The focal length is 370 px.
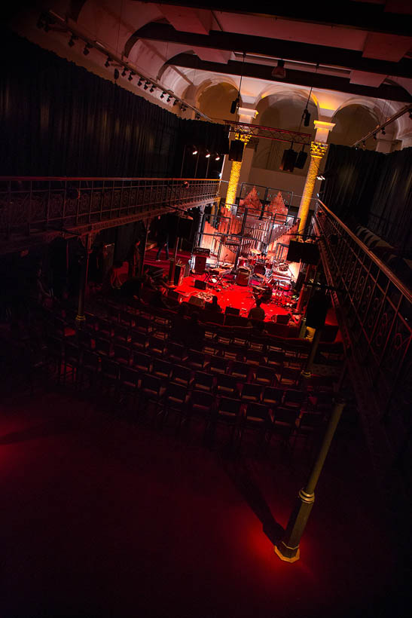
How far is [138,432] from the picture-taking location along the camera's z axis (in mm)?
6949

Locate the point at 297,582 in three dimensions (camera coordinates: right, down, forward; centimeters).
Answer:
(120, 359, 489)

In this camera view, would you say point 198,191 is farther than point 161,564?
Yes

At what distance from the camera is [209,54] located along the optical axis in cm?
1567

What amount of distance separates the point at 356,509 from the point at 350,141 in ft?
84.7

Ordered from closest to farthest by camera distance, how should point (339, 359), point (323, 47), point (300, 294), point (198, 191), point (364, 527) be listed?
point (364, 527), point (339, 359), point (323, 47), point (300, 294), point (198, 191)

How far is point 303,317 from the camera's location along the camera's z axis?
1262 cm

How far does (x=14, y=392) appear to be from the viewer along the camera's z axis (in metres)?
7.26

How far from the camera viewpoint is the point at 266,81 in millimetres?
20562

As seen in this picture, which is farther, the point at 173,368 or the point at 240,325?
the point at 240,325

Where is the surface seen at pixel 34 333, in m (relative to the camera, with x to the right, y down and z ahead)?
(-3.70, 0.53, 8.02)

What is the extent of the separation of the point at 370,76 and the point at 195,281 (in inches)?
401

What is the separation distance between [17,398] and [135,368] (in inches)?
89.4

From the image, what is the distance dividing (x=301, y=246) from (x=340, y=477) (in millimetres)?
8049

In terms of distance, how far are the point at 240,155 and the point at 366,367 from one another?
13969mm

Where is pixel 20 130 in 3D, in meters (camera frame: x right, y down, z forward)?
(-4.54, -4.38, 9.12)

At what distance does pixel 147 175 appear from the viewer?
18.4 meters

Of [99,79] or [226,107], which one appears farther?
[226,107]

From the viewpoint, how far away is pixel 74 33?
9680 mm

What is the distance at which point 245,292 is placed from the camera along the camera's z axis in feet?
56.2

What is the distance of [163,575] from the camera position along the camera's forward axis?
466 cm

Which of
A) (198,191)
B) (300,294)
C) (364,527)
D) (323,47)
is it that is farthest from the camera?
(198,191)

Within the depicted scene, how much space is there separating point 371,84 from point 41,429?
655 inches
